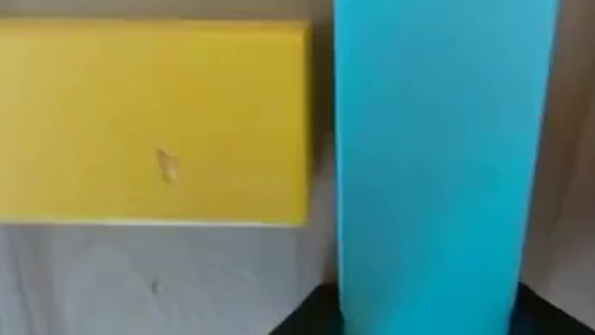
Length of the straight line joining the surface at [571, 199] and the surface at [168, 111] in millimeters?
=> 69
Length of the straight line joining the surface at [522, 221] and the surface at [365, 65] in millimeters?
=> 32
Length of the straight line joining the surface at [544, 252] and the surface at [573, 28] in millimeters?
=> 40
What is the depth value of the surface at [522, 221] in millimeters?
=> 77
